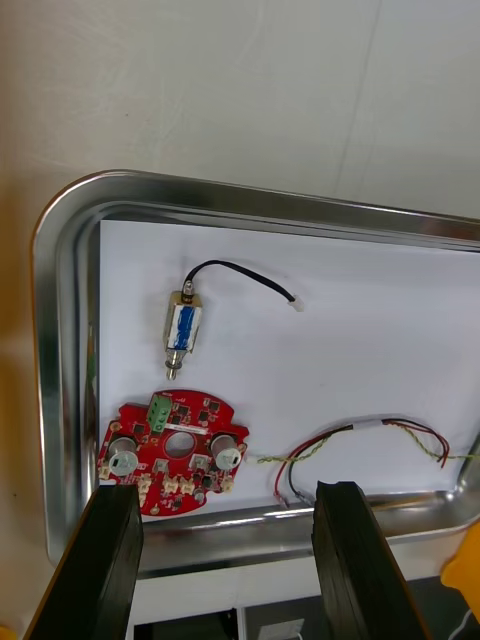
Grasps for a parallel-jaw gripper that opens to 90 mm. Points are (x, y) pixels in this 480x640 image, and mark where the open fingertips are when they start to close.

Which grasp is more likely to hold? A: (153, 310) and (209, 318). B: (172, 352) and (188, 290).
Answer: A

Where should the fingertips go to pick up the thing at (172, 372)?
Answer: [[144, 317], [213, 326]]

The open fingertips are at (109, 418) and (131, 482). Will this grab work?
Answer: Yes

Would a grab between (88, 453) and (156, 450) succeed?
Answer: Yes

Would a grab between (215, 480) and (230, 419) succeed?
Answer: Yes

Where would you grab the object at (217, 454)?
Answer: [[196, 459], [255, 443]]

